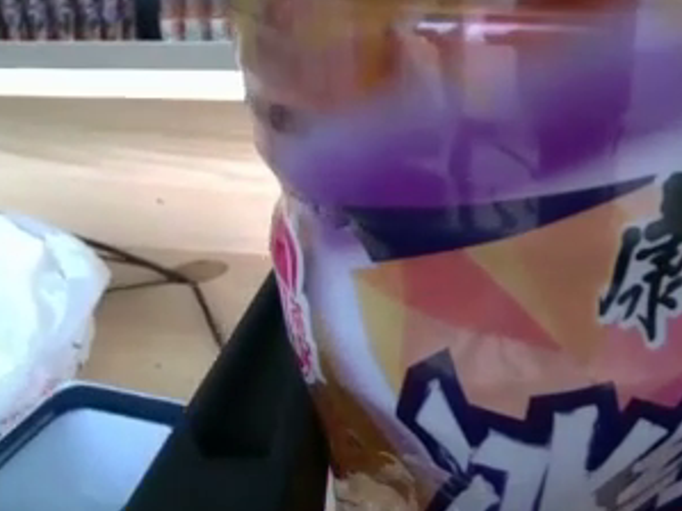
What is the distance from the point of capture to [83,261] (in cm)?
48.9

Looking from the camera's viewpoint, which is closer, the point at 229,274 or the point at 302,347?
the point at 302,347

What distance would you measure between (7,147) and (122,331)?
0.253 m

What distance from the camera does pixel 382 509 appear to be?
8.7 centimetres

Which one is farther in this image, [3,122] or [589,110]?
[3,122]

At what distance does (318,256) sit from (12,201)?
714 millimetres

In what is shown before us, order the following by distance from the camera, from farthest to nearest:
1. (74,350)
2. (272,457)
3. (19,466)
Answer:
(74,350) → (19,466) → (272,457)

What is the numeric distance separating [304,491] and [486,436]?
0.023 m

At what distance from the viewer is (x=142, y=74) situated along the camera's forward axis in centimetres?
50.2

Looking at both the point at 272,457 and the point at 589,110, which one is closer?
the point at 589,110

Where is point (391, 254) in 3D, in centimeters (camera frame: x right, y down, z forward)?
(0.5, 0.0, 6.9)

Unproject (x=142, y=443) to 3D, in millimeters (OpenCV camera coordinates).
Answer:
(-78, 76, 316)

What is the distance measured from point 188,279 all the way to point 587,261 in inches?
22.27

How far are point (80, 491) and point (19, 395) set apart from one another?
12.2cm

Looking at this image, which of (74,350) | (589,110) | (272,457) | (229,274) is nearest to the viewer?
(589,110)

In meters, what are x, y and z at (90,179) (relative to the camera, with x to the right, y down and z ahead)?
(-0.212, -0.065, 0.686)

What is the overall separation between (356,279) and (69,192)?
67.3cm

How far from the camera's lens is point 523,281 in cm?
6.5

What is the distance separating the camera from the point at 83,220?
0.704 metres

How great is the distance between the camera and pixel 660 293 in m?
0.065

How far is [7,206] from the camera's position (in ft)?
2.390

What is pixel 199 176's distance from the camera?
644 millimetres

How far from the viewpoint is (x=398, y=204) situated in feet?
0.216
